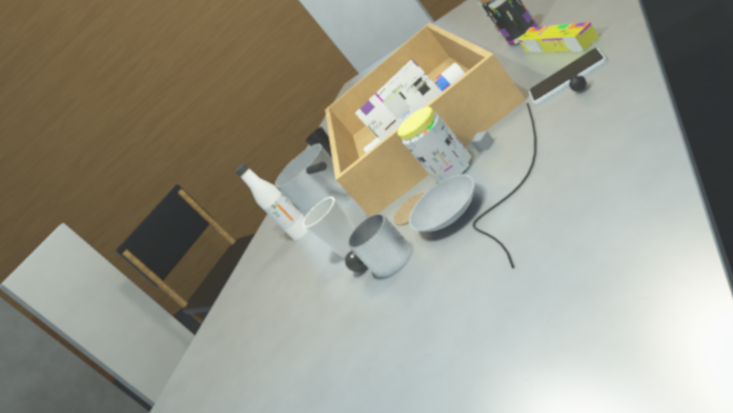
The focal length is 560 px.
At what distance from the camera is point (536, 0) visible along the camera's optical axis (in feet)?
5.066

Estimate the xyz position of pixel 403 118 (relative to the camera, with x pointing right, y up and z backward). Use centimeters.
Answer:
(7.7, 18.4, -118.0)

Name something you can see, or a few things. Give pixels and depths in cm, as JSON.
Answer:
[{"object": "bottle", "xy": [273, 203], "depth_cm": 137.2}, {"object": "mug", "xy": [382, 247], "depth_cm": 97.3}, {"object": "bowl", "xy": [443, 203], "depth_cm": 105.1}, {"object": "cup", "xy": [330, 225], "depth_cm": 111.7}]

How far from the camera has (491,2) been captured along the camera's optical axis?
4.410ft

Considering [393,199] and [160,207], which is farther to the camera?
[160,207]

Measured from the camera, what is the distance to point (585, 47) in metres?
1.133

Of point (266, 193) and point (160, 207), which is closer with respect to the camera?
point (266, 193)

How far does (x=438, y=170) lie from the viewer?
1086 millimetres

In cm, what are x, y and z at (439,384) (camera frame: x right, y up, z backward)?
(9.1, -22.3, -72.7)

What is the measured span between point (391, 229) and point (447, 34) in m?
0.663

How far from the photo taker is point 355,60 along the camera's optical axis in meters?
2.685

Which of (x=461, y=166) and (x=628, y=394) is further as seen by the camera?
(x=461, y=166)

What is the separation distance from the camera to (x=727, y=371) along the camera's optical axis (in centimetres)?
51.1

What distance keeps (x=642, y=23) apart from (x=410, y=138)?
477 millimetres

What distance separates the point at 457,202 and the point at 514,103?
10.80 inches

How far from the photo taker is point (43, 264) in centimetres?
228.8

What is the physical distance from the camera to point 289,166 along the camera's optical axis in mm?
1632

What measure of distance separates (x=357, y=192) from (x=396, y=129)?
0.514ft
